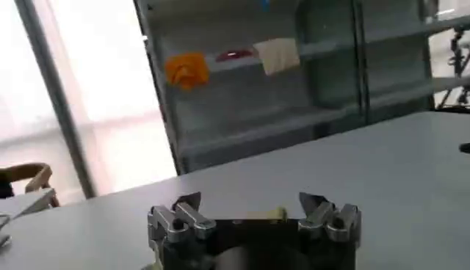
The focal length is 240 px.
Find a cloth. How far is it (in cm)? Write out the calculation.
Position in the image: (277, 53)
Opposite edges: (261, 59), (297, 48)
Span in the image = √((297 - 261)² + (59 - 48)²) = 38 px
Physical span ≈ 19.2 cm
Depth = focal length · physical span / span in the image = 240 · 19.2 / 38 = 121.3 cm
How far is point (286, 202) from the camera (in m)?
0.399
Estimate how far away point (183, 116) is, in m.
1.491
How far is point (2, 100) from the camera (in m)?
1.511
